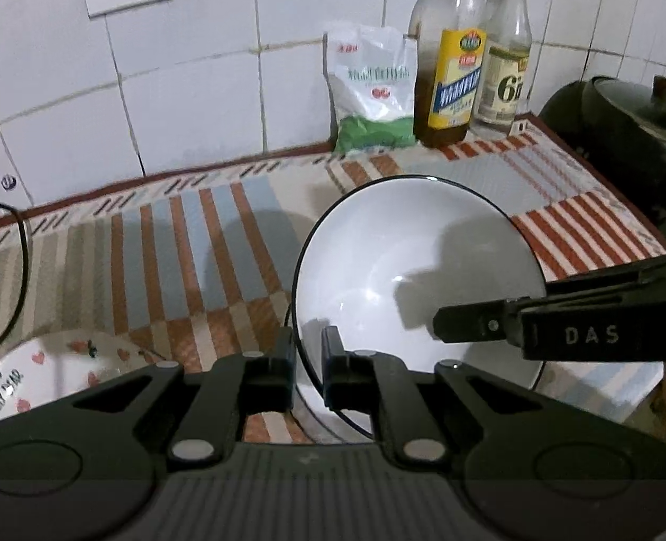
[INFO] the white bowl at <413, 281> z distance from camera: 0.21 m
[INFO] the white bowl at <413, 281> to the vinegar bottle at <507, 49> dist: 0.39 m
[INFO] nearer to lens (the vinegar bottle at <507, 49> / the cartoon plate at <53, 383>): the cartoon plate
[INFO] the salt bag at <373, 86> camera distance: 0.42 m
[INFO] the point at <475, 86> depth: 0.44 m
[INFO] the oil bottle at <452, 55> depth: 0.39 m
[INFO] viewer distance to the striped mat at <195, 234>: 0.37 m
